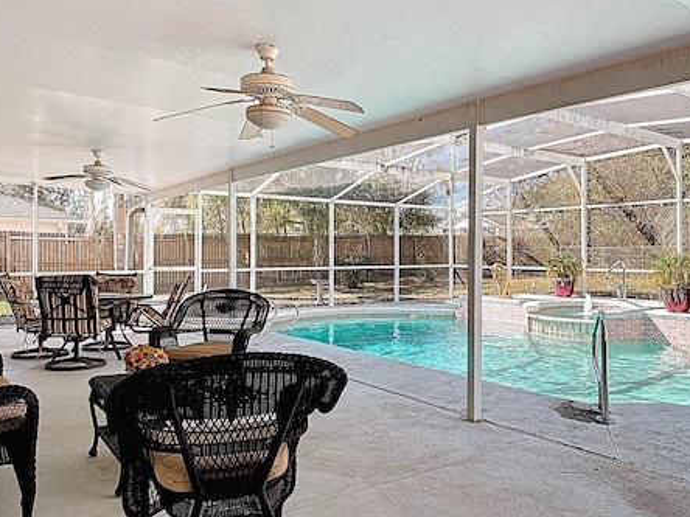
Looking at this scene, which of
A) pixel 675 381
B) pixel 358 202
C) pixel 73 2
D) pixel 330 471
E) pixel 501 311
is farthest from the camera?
pixel 358 202

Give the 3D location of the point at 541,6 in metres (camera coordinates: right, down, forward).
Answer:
(0.93, -1.19, 2.78)

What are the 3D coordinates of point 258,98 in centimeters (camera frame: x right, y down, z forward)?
(-50, -93, 355)

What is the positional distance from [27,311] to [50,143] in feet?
6.36

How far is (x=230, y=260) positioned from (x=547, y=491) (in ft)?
21.0

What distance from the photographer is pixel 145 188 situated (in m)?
8.39

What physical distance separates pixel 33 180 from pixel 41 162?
89.1 inches

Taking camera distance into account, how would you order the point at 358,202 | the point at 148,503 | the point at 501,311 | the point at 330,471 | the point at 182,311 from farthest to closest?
the point at 358,202 → the point at 501,311 → the point at 182,311 → the point at 330,471 → the point at 148,503

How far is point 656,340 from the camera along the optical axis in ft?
29.2

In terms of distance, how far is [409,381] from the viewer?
5751mm

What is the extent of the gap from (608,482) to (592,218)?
31.2 feet

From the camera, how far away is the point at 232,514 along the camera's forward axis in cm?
224

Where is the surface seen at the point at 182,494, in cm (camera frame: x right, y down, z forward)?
(-56, 82, 216)

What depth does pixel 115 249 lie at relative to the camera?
12806 mm

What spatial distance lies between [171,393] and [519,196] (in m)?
12.2

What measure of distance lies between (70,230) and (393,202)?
6.54m

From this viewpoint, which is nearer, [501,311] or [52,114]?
[52,114]

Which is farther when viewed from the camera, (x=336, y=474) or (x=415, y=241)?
(x=415, y=241)

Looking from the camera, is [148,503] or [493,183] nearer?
[148,503]

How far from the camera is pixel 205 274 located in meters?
12.5

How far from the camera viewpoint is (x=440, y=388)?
544 centimetres

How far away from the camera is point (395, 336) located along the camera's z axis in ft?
33.6

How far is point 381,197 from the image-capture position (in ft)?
44.0
